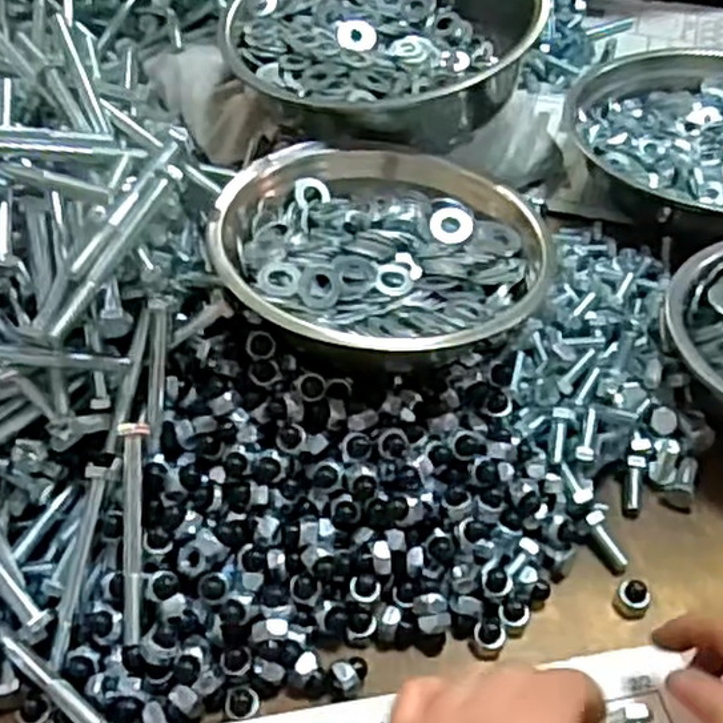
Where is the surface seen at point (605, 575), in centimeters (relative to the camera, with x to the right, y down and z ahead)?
(12.8, 11.3, 44.4)

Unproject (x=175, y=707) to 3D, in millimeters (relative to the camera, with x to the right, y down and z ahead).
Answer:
(-85, 158, 392)

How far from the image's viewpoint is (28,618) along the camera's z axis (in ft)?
1.347

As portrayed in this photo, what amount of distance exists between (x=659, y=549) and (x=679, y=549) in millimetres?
11

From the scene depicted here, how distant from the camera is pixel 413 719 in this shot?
0.330 metres

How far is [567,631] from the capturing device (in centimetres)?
42.5

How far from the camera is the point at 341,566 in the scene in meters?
0.419

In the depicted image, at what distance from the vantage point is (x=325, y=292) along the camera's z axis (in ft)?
1.469

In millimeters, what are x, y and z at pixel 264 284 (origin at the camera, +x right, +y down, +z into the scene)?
(-50, -40, 439)

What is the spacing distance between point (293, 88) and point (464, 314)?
23.2cm

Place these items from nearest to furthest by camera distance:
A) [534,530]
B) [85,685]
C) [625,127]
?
[85,685], [534,530], [625,127]

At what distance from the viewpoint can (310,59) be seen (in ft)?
1.935

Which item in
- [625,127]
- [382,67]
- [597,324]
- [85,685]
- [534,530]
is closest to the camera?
[85,685]

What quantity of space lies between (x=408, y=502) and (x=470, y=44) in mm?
377

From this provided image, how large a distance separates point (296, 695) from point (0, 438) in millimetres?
193

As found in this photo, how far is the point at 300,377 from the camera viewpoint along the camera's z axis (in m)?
0.448

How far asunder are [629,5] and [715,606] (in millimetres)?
691

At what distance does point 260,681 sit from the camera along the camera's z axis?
15.87 inches

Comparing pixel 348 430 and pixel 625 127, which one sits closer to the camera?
pixel 348 430

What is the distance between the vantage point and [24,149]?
0.427 m

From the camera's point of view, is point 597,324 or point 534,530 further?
point 597,324

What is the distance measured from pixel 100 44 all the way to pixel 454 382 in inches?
17.12

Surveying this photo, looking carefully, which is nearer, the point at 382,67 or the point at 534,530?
the point at 534,530
